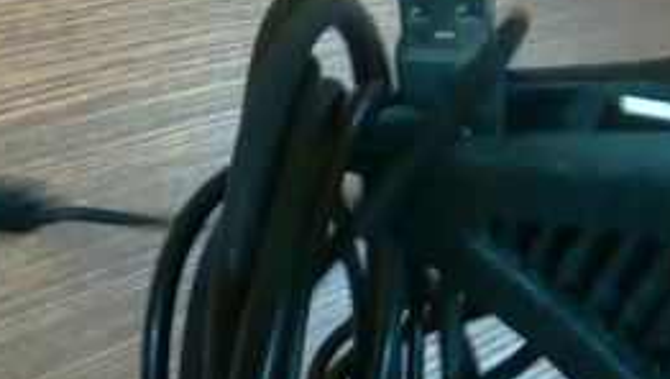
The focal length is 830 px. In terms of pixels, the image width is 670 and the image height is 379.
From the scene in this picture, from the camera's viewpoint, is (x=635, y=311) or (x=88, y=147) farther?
(x=88, y=147)

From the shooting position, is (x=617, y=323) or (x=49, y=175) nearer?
(x=617, y=323)

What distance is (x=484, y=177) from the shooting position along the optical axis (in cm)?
11.7

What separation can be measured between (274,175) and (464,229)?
36 mm

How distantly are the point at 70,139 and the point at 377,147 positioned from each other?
0.576ft

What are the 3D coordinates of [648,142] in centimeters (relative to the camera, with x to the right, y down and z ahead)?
(4.0, -0.6, 11.2)

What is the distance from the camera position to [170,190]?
285 mm

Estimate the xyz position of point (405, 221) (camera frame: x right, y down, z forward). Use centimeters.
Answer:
(1.0, 0.5, 12.5)

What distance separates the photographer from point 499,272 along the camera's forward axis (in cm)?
12.4

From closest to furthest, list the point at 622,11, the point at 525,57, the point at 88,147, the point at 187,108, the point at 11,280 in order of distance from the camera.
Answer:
the point at 11,280, the point at 88,147, the point at 187,108, the point at 525,57, the point at 622,11

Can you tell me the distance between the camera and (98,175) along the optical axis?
27.1 cm

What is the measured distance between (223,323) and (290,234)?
12 millimetres

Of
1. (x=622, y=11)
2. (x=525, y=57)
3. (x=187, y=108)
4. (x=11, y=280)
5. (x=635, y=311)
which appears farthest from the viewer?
(x=622, y=11)

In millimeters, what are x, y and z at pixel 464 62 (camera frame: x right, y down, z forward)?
(17, -17, 116)

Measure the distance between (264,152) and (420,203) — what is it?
3.2 cm

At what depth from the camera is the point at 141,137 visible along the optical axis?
0.282m

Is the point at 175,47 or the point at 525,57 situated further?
the point at 525,57

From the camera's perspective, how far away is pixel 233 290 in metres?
0.091

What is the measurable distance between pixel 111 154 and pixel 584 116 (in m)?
0.186

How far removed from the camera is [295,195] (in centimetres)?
9.6

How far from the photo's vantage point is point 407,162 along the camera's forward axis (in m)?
0.119

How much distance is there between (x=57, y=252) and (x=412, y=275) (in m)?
0.163

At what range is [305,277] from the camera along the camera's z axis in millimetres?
90
